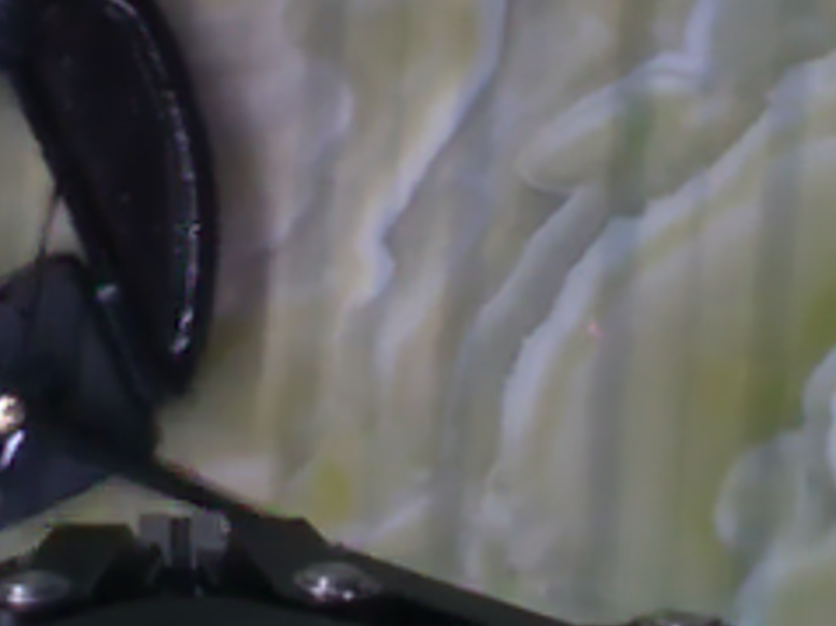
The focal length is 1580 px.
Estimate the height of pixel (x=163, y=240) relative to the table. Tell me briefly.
Its height is 17 mm.
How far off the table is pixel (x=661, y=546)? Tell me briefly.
Its height is 0 mm.
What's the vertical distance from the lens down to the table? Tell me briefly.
It's 395 mm up.
